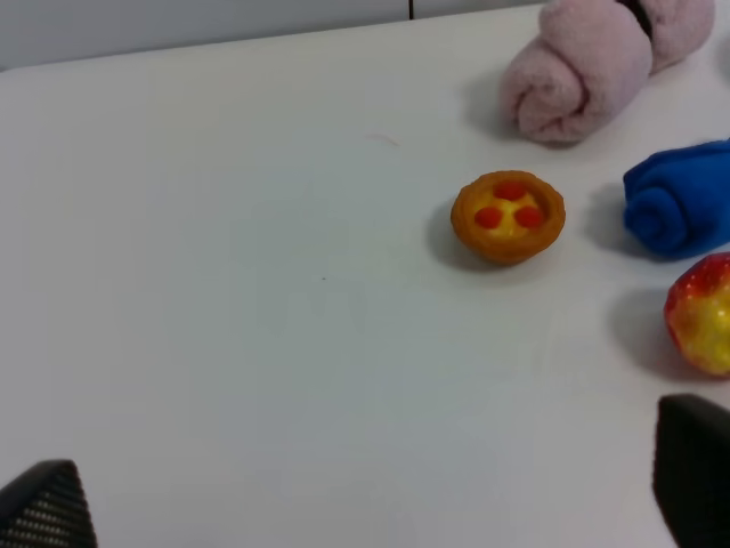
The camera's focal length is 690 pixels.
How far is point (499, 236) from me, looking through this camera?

approx. 44.8cm

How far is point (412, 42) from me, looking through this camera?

approx. 64.8cm

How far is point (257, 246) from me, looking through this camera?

approx. 50.1cm

